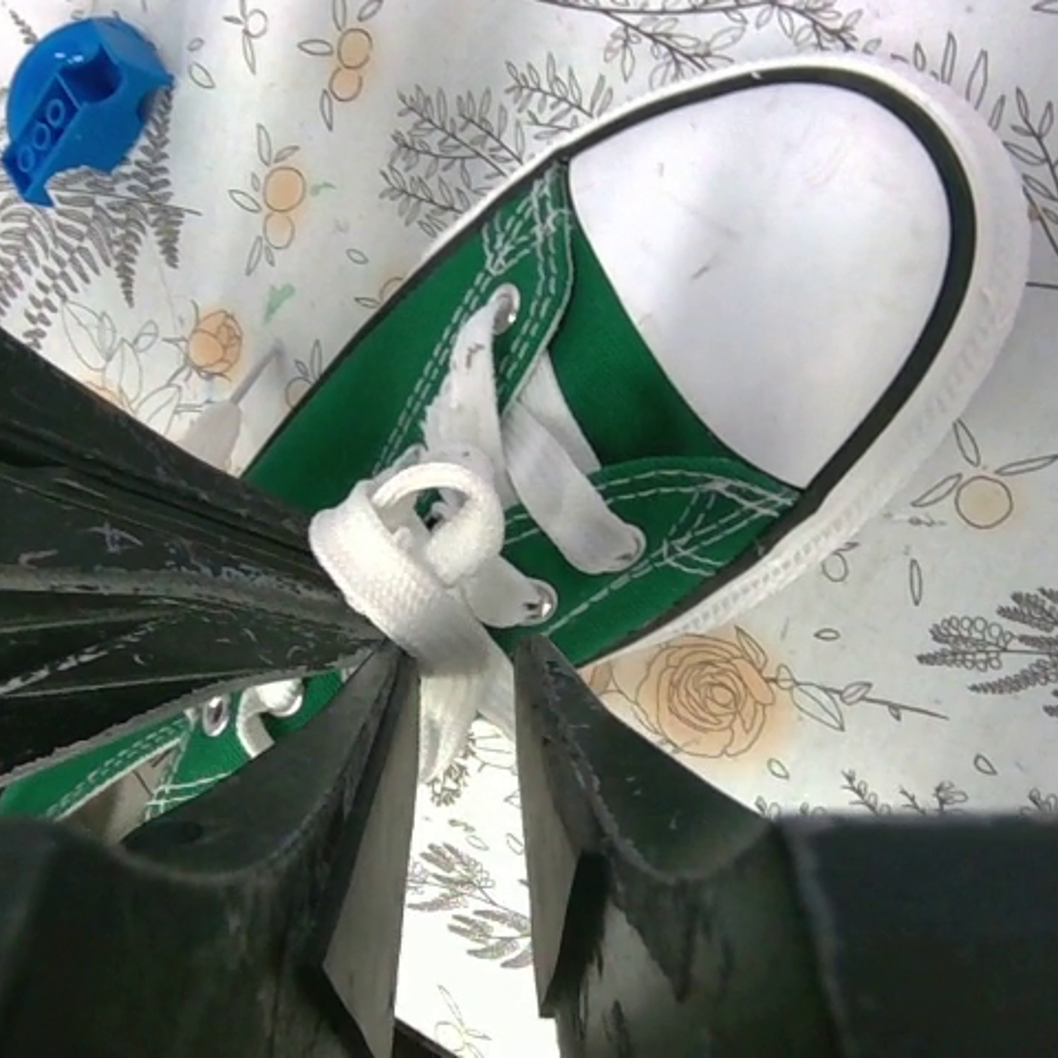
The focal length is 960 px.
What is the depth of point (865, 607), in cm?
18.3
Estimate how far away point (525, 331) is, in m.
0.166
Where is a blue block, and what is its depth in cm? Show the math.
Location: (87, 78)
Edge pixels: (25, 59), (123, 157)
Size in pixels = sqrt((123 - 25)**2 + (157 - 59)**2) = 139 px
Real size ~ 3.6 cm
Distance from the camera = focal length * real size / size in pixels = 960 * 3.6 / 139 = 24.9 cm
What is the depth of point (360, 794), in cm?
8.7
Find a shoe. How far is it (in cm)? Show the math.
Location: (671, 362)
Edge pixels: (329, 570), (1008, 163)
Size in pixels = sqrt((1008 - 329)**2 + (570 - 163)**2) = 792 px
Real size ~ 11.6 cm
Distance from the camera = focal length * real size / size in pixels = 960 * 11.6 / 792 = 14.1 cm
